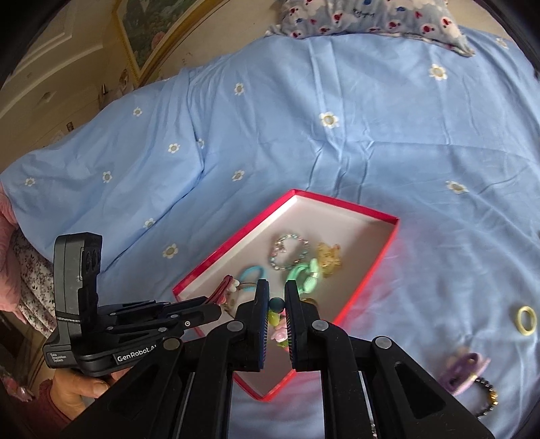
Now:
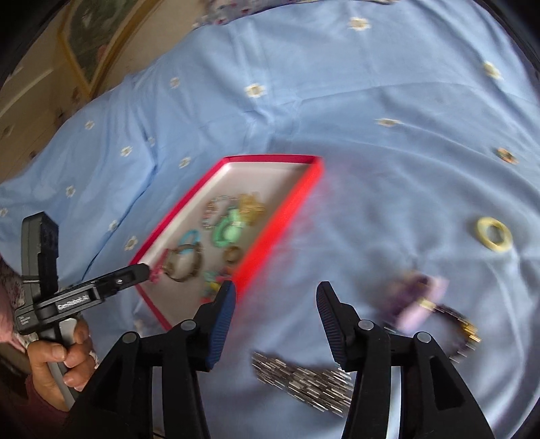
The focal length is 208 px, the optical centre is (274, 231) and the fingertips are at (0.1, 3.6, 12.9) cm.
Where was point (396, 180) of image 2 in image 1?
[463, 257]
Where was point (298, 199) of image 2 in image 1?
[379, 262]
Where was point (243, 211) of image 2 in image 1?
[323, 264]
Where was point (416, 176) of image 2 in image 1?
[479, 256]
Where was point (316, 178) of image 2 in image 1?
[393, 239]
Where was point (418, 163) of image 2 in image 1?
[483, 244]
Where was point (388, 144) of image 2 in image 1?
[457, 215]
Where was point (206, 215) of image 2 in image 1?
[274, 253]
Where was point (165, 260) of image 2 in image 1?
[226, 295]
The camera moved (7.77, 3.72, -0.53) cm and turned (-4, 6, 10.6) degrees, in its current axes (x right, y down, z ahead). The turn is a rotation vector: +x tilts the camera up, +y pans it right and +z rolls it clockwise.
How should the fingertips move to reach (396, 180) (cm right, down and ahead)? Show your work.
Same point in image 1: (463, 257)
Lens distortion: too large to triangulate
Depth ≈ 21.0 cm
Right of the camera ≈ 14.4 cm
Down from the camera ≈ -6.0 cm
From the fingertips = (right, down, depth) - fingertips = (14.4, -6.0, 21.0) - (0.1, 3.6, 12.9) = (14.3, -9.6, 8.1) cm
Between the fingers? no
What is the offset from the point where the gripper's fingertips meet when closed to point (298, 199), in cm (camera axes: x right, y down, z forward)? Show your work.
Same point in image 1: (379, 262)
Lens distortion: too large to triangulate
Depth ≈ 24.9 cm
Right of the camera = (x - centre x) × depth / focal length = (298 - 274) × 24.9 / 208 = 2.9 cm
Down from the camera = (y - centre y) × depth / focal length = (199 - 231) × 24.9 / 208 = -3.8 cm
From the fingertips = (right, down, depth) - fingertips = (2.9, -3.8, 24.9) - (0.1, 3.6, 12.9) = (2.8, -7.4, 12.0) cm
Between the fingers? no
